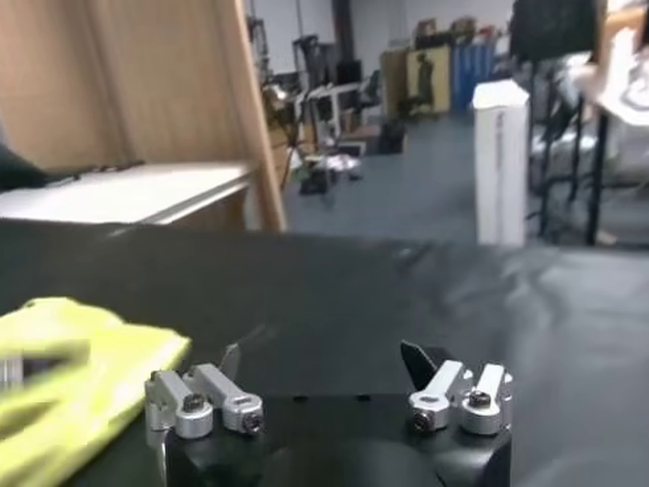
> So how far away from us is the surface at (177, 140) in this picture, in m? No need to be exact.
The depth is 1.76 m.
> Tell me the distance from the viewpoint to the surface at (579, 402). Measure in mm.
Its depth is about 237 mm.
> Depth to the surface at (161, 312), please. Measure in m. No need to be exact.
Approximately 0.46 m.
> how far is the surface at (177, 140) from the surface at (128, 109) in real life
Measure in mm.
Close to 251 mm.
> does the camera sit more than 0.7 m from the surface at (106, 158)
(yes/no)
yes
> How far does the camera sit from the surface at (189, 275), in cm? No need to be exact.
I'd estimate 53 cm.
